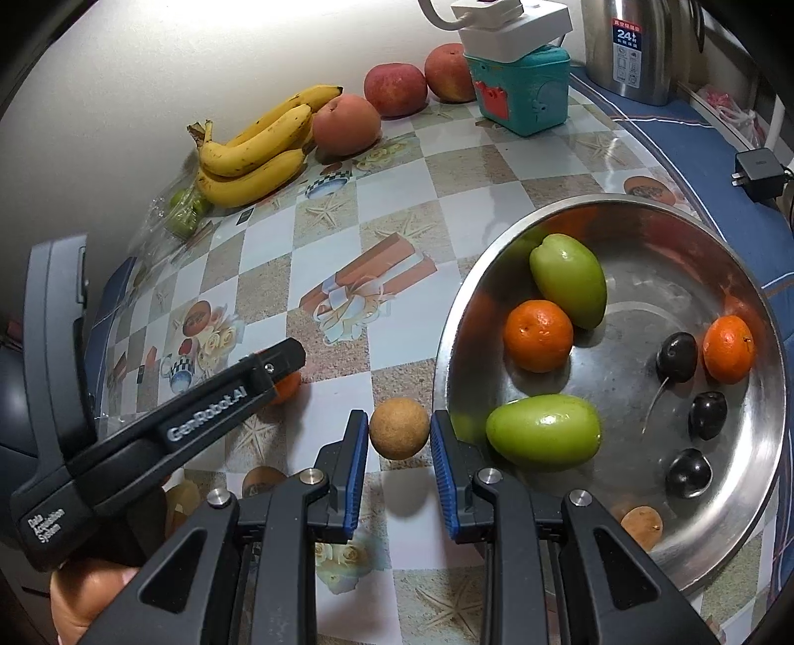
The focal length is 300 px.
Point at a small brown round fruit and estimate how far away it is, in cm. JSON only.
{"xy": [398, 424], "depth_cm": 11.6}
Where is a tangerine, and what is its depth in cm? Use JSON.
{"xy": [539, 332], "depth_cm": 13.2}
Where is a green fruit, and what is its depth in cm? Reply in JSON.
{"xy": [566, 272], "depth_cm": 13.2}
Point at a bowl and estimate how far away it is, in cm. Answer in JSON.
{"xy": [646, 260], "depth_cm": 14.4}
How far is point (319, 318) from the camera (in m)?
0.21
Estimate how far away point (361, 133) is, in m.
0.25
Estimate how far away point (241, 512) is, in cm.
6.3
